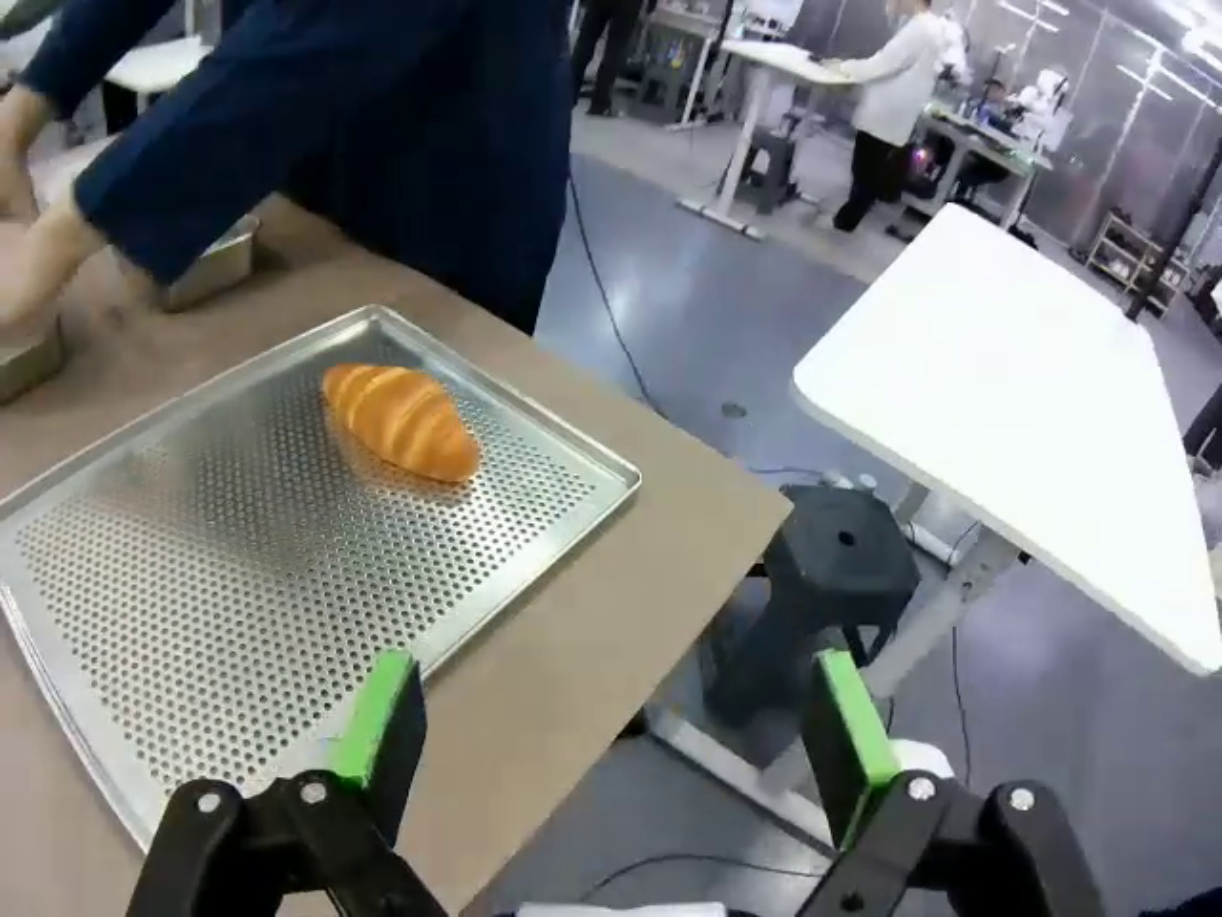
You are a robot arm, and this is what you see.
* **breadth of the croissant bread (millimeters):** 66
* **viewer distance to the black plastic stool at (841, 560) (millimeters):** 1161
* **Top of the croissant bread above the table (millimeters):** 52
